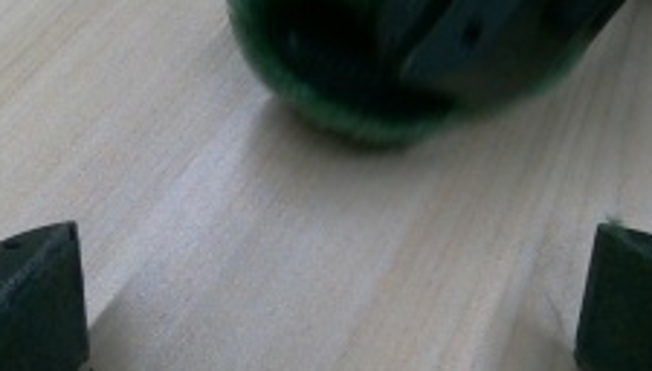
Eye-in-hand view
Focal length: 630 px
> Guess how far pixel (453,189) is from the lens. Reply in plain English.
12.0 cm or so.
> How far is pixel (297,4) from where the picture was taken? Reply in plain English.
Roughly 10.6 cm from the viewpoint.
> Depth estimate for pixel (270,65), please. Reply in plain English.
Its depth is about 10.8 cm.
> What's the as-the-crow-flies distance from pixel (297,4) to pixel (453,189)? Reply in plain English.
approx 4.4 cm
